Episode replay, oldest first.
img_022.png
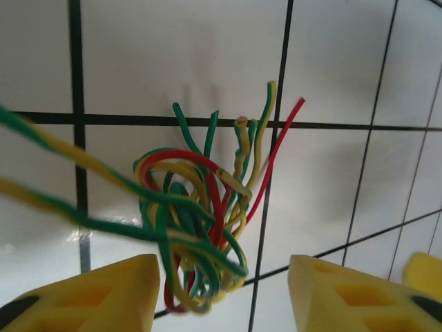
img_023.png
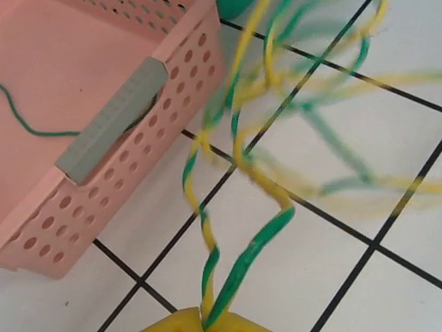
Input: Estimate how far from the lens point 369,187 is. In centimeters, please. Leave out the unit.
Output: 25.8
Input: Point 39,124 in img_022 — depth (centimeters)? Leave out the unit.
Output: 9.5
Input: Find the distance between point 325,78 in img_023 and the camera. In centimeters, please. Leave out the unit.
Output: 30.3
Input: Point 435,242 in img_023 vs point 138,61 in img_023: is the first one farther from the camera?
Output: no
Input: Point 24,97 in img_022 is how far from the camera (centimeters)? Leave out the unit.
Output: 9.0
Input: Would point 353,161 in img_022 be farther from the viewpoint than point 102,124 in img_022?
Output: yes
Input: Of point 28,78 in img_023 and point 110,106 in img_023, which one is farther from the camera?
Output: point 28,78 in img_023
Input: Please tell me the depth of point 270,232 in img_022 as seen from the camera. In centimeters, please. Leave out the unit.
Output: 17.5
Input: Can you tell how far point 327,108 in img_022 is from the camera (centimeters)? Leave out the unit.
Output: 17.5
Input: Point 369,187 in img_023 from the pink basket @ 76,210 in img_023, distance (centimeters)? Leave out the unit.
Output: 17.7
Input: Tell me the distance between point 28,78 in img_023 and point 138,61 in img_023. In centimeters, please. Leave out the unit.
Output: 10.6
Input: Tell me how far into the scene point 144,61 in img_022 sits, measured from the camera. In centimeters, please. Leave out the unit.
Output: 10.8
